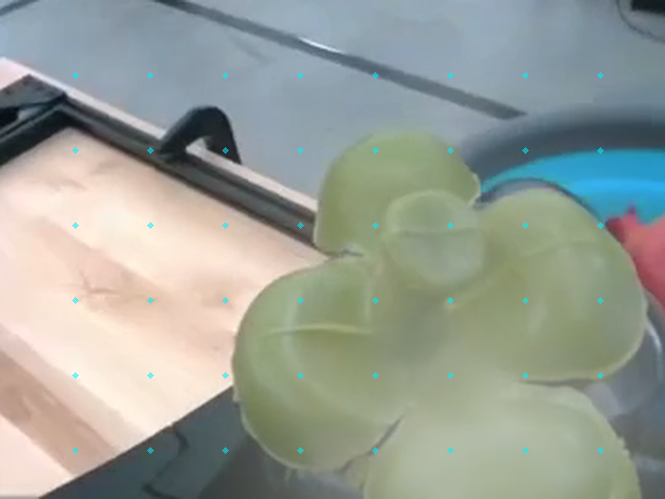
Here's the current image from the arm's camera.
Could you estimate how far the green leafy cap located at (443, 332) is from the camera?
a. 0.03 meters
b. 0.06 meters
b

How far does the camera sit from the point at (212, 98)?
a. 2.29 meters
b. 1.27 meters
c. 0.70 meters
a

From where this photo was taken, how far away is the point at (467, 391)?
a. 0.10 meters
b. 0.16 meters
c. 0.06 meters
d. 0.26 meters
c

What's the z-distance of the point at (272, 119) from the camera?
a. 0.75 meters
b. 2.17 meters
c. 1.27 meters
b

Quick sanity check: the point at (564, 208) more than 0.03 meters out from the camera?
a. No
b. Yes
b

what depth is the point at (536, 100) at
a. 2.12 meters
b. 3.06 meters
a

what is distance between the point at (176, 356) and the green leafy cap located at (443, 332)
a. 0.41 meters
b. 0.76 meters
a

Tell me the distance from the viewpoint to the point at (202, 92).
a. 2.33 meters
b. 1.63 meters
a

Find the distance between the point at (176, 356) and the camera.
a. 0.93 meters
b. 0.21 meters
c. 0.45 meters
c

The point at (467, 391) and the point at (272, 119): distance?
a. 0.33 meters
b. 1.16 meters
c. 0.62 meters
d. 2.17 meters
d

